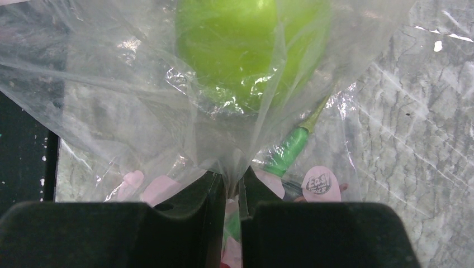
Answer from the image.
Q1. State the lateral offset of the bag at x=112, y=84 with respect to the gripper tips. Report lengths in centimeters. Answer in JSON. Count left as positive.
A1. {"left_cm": 9.0}

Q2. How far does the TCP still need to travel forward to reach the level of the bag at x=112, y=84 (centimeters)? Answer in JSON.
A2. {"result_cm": 6.0}

